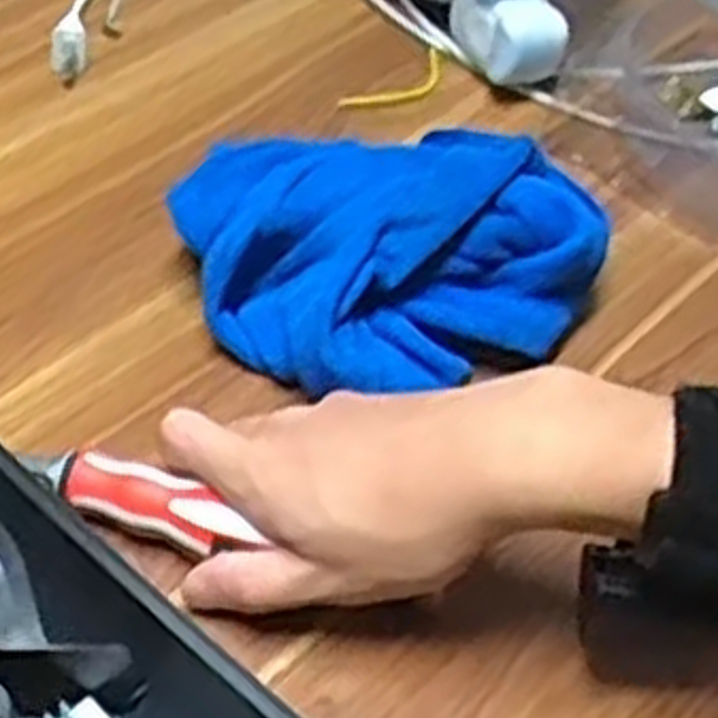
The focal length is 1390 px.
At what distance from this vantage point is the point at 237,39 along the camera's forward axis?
80.4 cm

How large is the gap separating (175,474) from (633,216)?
0.294 m

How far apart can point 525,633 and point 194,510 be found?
13.0 cm

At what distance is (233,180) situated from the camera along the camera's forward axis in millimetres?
611

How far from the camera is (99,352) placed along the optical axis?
1.992ft

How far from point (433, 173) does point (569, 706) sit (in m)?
0.219

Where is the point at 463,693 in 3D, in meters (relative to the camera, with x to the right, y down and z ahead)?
(0.036, 0.117, 0.508)

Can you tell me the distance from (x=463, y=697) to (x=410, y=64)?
1.379ft

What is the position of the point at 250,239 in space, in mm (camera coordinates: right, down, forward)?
(-47, -51, 592)

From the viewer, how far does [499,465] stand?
45.2 cm

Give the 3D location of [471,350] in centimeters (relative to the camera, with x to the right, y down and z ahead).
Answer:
(4.8, -0.4, 60.0)

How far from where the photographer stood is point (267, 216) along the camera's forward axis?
23.19 inches

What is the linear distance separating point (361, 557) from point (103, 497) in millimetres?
110

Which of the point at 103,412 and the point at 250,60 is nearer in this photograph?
the point at 103,412

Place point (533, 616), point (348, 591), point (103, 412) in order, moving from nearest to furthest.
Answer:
1. point (348, 591)
2. point (533, 616)
3. point (103, 412)

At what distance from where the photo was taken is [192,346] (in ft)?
1.993

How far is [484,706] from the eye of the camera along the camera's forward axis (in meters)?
0.506

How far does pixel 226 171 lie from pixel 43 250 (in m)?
0.101

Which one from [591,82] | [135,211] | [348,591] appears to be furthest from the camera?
[591,82]

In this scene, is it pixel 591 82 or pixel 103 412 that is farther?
pixel 591 82

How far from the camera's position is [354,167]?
596mm

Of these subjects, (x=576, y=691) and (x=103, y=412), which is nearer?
(x=576, y=691)

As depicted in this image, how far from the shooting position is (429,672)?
0.512 m
